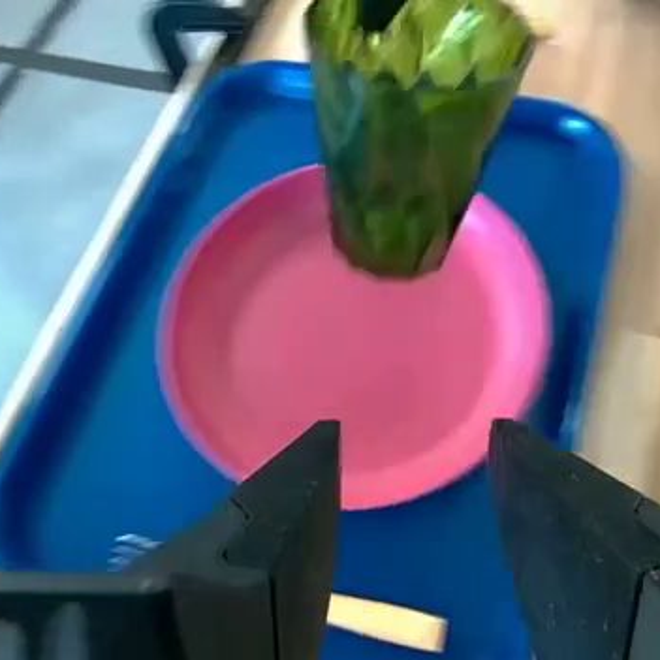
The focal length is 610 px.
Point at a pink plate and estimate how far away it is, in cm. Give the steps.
Location: (301, 341)
Edges: (164, 308), (540, 374)
Apparent size = sqrt((540 - 164)^2 + (374 - 308)^2) = 382 px
Actual size: about 25.3 cm
Depth = focal length * actual size / apparent size = 610 * 25.3 / 382 = 40.4 cm
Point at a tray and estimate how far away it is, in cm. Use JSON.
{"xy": [102, 476], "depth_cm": 41.4}
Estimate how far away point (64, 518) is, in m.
0.41
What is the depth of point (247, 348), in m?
0.43
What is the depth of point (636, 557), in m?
0.06
